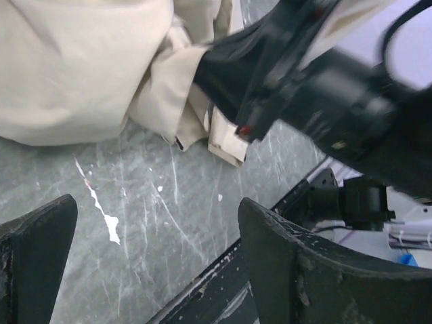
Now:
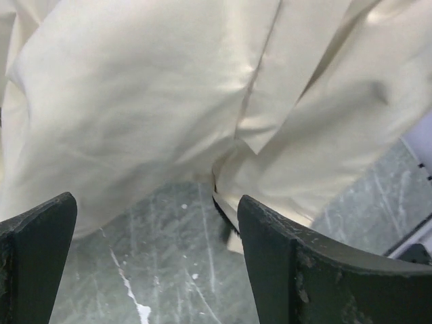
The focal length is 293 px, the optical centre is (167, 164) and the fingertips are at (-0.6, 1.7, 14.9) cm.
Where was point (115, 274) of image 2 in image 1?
[80, 185]
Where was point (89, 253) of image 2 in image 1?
[51, 162]
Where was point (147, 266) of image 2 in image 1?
[113, 177]
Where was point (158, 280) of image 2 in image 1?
[124, 191]
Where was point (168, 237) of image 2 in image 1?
[135, 149]
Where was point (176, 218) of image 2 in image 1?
[142, 130]
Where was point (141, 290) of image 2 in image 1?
[108, 201]
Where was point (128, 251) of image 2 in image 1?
[94, 161]
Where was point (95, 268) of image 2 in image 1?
[59, 178]
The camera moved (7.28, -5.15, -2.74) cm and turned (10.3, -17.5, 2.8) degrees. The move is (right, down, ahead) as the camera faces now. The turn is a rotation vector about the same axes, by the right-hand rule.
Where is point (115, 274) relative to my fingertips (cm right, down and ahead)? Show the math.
Same point in image 1: (80, 185)
Lens distortion: small
Corrected for the turn = (80, 185) rotated by (-10.3, 17.5, -2.8) degrees = (173, 240)
Shift in x = 173 − 115 = 58 px
Pixels from centre = 173 − 167 = 6 px
Depth = (focal length × move right − pixels from centre × move ahead) / shift = (293 × 7.28 − 6 × (-2.74)) / 58 = (2133.04 − (-16.44)) / 58 = 2149.48 / 58 = 37.1 cm
Right of the camera = (x − centre x) × depth / focal length = (115 − 167) × 37.1 / 293 = -6.6 cm
Down from the camera = (y − centre y) × depth / focal length = (274 − 164) × 37.1 / 293 = 13.9 cm
From the fingertips = (right, down, depth) − fingertips = (-6.6, 13.9, 37.1) − (-0.6, 1.7, 14.9) = (-6.0, 12.2, 22.2) cm
Would closing now pinch that exact spot? no
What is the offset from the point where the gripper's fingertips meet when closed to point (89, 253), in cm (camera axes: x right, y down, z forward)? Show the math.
Same point in image 1: (51, 162)
Lens distortion: small
Corrected for the turn = (51, 162) rotated by (-10.3, 17.5, -2.8) degrees = (146, 217)
Shift in x = 146 − 89 = 57 px
Pixels from centre = 146 − 167 = -21 px
Depth = (focal length × move right − pixels from centre × move ahead) / shift = (293 × 7.28 − (-21) × (-2.74)) / 57 = (2133.04 − 57.54) / 57 = 2075.5 / 57 = 36.4 cm
Right of the camera = (x − centre x) × depth / focal length = (89 − 167) × 36.4 / 293 = -9.7 cm
Down from the camera = (y − centre y) × depth / focal length = (253 − 164) × 36.4 / 293 = 11.1 cm
From the fingertips = (right, down, depth) − fingertips = (-9.7, 11.1, 36.4) − (-0.6, 1.7, 14.9) = (-9.1, 9.4, 21.5) cm
Would closing now pinch that exact spot? no
